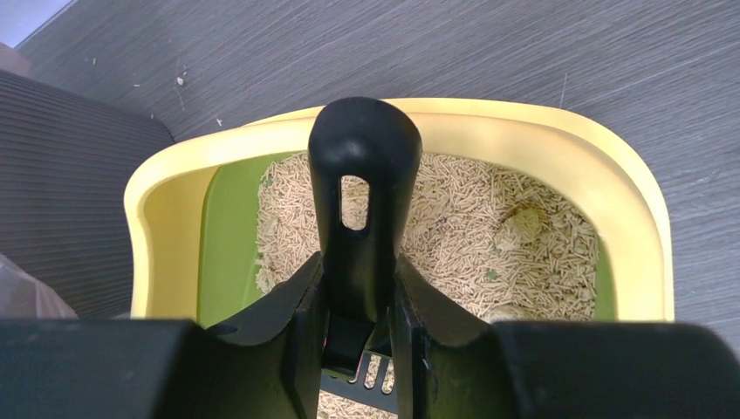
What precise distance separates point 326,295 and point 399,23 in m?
0.249

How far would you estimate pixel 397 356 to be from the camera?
0.386 feet

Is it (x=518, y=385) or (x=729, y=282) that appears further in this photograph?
(x=729, y=282)

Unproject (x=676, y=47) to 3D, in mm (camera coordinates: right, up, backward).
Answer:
(193, 103, -232)

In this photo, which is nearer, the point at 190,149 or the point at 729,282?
the point at 190,149

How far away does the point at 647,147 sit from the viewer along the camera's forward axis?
238 millimetres

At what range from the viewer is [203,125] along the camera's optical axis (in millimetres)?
368

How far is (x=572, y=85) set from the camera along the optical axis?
0.253m

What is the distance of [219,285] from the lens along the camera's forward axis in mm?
279

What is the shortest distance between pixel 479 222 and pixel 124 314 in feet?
0.972

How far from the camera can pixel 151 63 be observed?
0.392 metres

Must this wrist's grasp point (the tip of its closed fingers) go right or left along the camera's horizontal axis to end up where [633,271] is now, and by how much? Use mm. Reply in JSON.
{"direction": "right", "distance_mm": 88}

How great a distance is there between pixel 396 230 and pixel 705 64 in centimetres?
25.5

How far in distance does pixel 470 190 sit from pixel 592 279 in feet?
0.297

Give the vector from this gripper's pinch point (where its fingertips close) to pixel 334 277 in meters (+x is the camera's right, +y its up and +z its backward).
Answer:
(-0.006, -0.001, 0.037)

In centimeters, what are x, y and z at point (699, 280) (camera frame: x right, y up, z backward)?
(20.5, -4.1, -23.0)

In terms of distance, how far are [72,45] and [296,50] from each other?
30.5cm

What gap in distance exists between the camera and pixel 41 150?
0.255 m

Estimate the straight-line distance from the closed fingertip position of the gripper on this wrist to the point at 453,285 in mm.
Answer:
129

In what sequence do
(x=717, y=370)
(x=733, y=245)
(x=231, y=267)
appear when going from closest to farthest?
(x=717, y=370) → (x=733, y=245) → (x=231, y=267)

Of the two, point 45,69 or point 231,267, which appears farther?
point 45,69

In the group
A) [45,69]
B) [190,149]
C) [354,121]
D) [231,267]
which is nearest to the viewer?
[354,121]

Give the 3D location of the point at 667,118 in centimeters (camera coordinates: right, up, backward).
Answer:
(18.9, 6.0, -23.4)

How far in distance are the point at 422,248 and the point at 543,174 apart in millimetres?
147

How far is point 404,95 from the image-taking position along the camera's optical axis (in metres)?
0.295

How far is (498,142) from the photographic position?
12.8 cm

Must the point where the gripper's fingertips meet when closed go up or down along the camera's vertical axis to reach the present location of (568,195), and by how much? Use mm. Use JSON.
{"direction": "up", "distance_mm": 24}
